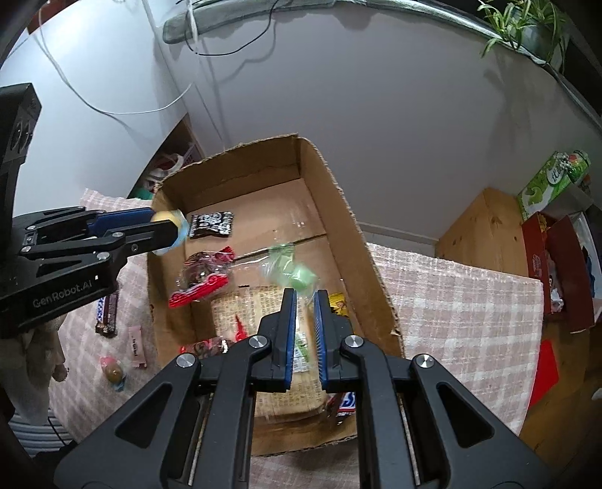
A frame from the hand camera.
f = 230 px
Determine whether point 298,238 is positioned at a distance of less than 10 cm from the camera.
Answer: Nope
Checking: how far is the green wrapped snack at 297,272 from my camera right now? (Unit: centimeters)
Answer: Roughly 20.8 cm.
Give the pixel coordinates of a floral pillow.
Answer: This photo doesn't show any floral pillow.
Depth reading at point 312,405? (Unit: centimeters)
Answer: Depth: 13.6 cm.
